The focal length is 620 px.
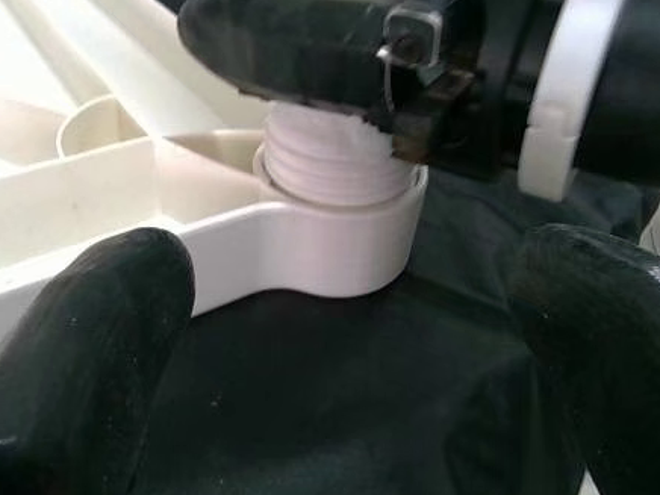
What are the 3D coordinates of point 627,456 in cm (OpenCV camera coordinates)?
(3.3, 2.3, 7.2)

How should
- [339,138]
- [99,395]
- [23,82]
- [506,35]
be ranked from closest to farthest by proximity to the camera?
[99,395] < [506,35] < [339,138] < [23,82]

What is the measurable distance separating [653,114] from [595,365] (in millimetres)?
64

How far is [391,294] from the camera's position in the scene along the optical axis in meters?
0.218

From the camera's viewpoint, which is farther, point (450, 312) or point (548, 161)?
point (450, 312)

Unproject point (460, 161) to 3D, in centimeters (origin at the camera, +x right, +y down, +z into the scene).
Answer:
(3.0, -2.0, 14.6)

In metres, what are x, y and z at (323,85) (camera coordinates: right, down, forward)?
(-0.002, -0.036, 0.137)

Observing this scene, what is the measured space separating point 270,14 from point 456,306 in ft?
0.397

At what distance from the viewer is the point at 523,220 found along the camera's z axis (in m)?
0.258

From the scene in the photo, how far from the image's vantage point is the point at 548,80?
4.73 inches

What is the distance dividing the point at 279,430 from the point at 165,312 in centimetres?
10.0

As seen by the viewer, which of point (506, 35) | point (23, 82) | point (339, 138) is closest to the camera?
point (506, 35)

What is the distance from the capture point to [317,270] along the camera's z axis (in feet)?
0.669

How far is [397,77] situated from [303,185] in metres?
0.064

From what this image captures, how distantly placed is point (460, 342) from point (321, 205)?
6.4cm

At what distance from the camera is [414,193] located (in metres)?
0.204

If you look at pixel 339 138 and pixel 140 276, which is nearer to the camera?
pixel 140 276

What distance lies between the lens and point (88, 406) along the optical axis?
62 millimetres

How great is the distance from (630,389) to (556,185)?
0.231 ft

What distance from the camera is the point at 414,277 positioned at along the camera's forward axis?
0.740ft

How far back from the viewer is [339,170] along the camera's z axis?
0.181m

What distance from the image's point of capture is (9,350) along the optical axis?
6.1cm

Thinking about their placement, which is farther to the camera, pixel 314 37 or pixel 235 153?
pixel 235 153
